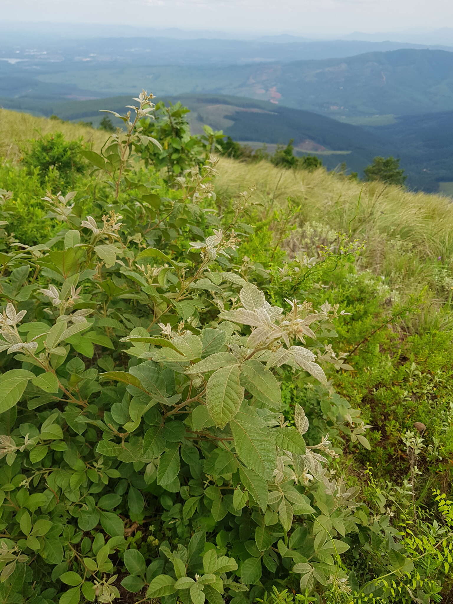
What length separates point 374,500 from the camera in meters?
1.60

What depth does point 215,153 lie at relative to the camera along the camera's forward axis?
9.09m

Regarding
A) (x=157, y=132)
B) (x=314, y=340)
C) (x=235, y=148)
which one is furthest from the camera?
(x=235, y=148)

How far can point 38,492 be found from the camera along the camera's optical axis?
136 cm

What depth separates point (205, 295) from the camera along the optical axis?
1.68 m

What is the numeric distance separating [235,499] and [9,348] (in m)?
0.89

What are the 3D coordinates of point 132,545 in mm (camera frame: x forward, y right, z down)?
(1482, -403, 1049)

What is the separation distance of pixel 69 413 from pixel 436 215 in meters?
7.40

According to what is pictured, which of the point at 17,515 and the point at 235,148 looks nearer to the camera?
the point at 17,515

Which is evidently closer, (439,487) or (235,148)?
(439,487)

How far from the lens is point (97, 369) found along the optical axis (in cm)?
177

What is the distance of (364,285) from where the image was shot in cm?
289

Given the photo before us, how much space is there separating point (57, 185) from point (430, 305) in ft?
13.5

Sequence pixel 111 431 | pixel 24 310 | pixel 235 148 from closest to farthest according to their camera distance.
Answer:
pixel 24 310 → pixel 111 431 → pixel 235 148

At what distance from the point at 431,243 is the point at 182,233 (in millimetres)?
4550

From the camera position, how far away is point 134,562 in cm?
125

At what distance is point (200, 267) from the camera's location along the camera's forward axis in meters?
1.39

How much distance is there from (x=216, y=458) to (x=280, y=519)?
11.5 inches

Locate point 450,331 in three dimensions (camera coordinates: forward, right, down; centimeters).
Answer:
(268, 174, 23)

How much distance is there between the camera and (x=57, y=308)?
1.62 metres

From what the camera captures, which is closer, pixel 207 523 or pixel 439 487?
pixel 207 523

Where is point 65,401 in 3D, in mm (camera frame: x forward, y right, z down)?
(1490, -699, 432)

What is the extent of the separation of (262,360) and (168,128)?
181 inches
